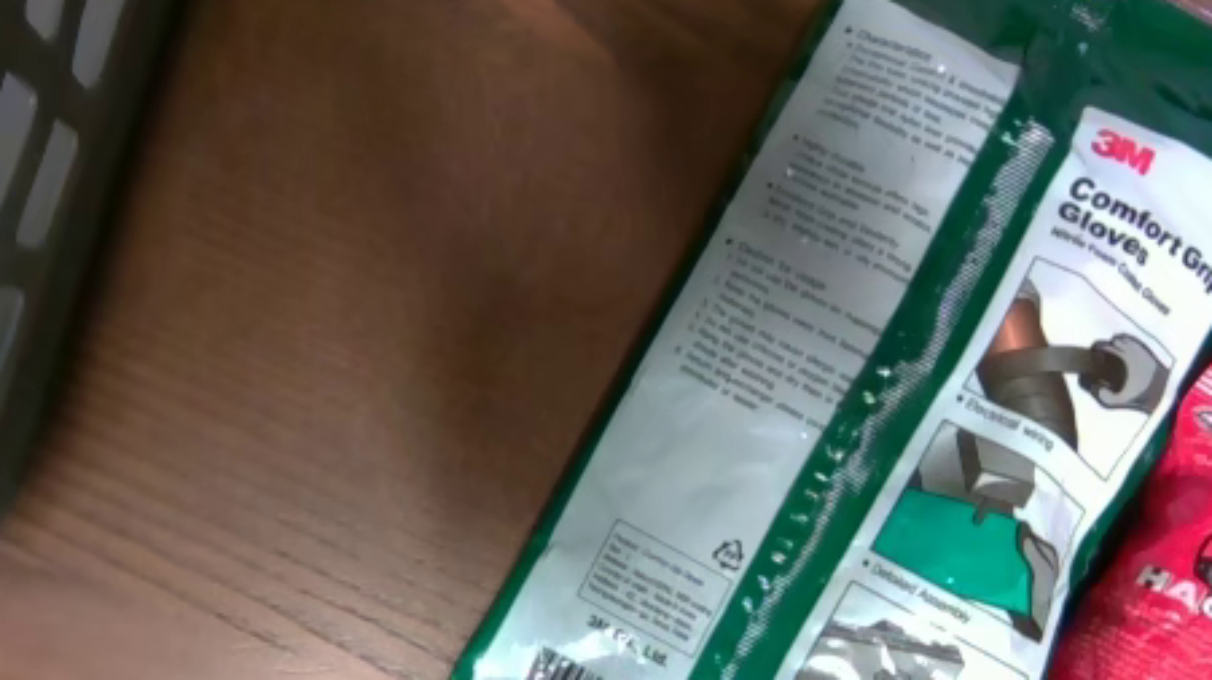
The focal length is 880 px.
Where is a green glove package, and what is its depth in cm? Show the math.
Position in the image: (1006, 213)
Endpoints: (640, 347), (1073, 579)
Apparent size = √((1073 − 640)² + (579 − 347)²) = 491 px
Actual size ≈ 12.7 cm
Distance from the camera = focal length × actual size ÷ apparent size = 880 × 12.7 ÷ 491 = 22.8 cm
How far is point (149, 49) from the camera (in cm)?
22.7
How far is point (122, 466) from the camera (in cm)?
23.5
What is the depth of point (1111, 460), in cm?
22.4
